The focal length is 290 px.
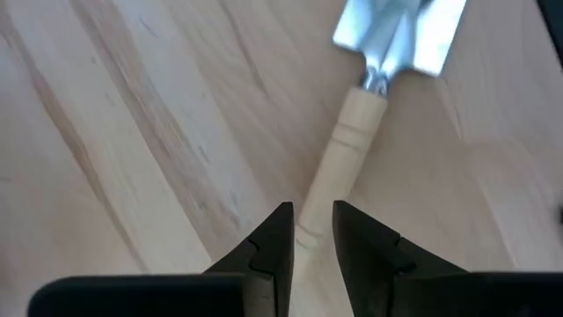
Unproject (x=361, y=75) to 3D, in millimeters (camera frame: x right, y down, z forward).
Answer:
(35, -39, 127)

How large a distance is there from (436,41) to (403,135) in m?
0.040

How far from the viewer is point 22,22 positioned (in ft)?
0.503

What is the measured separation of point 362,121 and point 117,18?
0.434 ft

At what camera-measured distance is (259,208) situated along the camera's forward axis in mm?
150

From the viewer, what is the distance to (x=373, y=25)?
119 mm

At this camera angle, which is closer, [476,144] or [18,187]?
[476,144]

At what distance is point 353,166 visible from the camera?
12.8cm

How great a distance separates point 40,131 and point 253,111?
0.433 ft

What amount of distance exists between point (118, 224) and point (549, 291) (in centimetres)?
19.0

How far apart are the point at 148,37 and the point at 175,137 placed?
0.052m

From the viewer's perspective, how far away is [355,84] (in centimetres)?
12.8

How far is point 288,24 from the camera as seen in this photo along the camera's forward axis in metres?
0.129

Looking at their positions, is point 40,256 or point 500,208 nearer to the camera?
point 500,208

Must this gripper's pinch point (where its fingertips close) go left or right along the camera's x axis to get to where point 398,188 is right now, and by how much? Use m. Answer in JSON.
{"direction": "right", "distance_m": 0.044}

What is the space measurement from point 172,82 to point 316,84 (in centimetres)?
7.3

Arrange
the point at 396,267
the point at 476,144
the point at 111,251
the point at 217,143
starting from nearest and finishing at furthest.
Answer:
1. the point at 396,267
2. the point at 476,144
3. the point at 217,143
4. the point at 111,251

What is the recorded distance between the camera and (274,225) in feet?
0.272

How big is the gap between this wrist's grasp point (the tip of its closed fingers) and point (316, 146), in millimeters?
39

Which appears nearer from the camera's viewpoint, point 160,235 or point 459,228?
point 459,228

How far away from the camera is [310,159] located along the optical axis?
0.140 metres

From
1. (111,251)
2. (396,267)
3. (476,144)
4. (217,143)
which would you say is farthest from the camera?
(111,251)

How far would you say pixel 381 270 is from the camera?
0.064 metres

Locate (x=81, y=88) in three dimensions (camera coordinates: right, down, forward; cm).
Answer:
(-11.1, -4.0, 15.5)

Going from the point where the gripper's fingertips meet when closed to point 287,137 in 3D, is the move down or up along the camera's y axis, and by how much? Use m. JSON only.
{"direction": "up", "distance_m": 0.031}

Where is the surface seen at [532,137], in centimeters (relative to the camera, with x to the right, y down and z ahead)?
(10.6, -1.0, 12.0)

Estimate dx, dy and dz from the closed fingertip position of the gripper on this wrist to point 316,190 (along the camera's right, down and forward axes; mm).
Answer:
(5, -5, 24)
